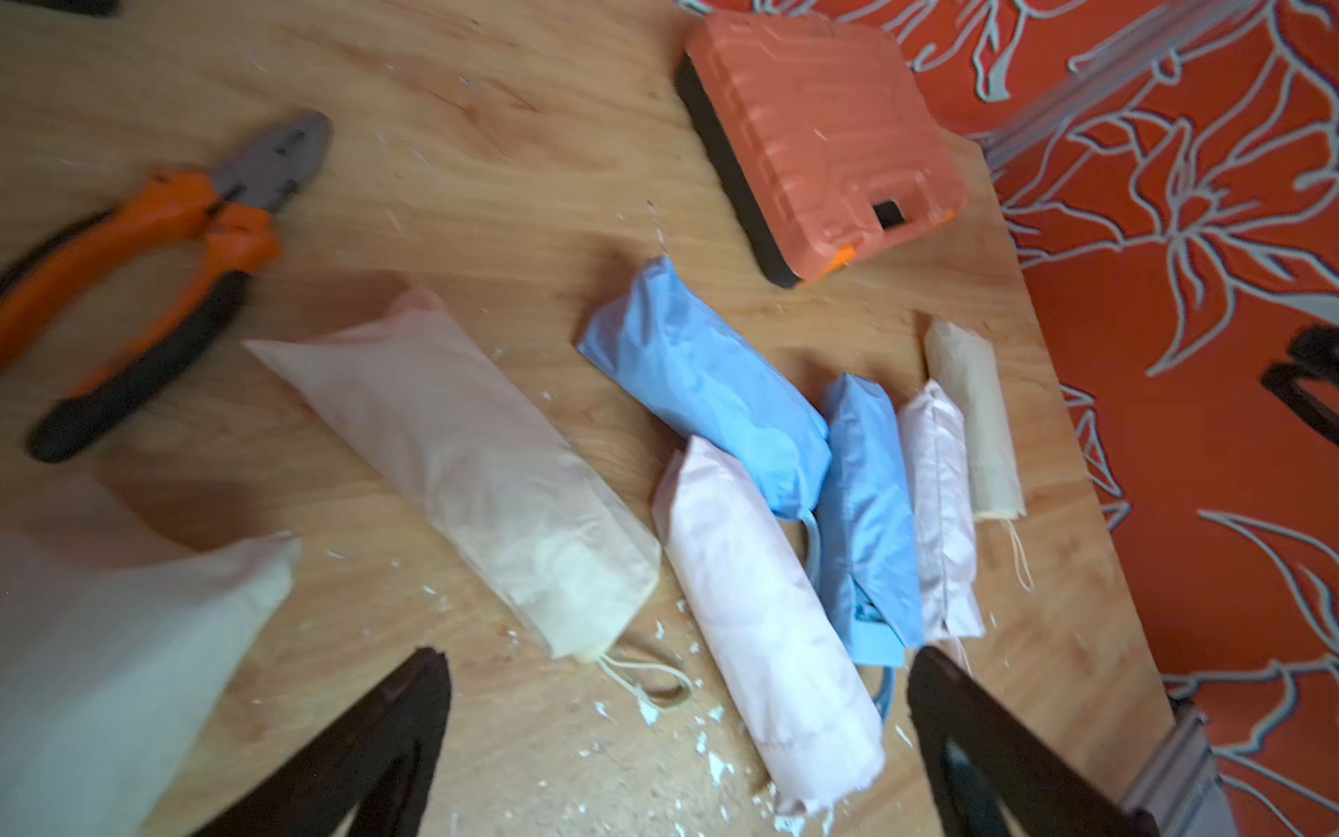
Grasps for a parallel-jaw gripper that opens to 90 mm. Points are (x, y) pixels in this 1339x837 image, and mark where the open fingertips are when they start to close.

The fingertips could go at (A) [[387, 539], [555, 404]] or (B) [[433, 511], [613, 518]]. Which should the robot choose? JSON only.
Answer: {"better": "A", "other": "too_narrow"}

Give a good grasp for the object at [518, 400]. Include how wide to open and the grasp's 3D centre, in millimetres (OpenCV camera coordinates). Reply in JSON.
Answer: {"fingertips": [[405, 548], [553, 409]], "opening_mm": 85, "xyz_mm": [-86, 28, 214]}

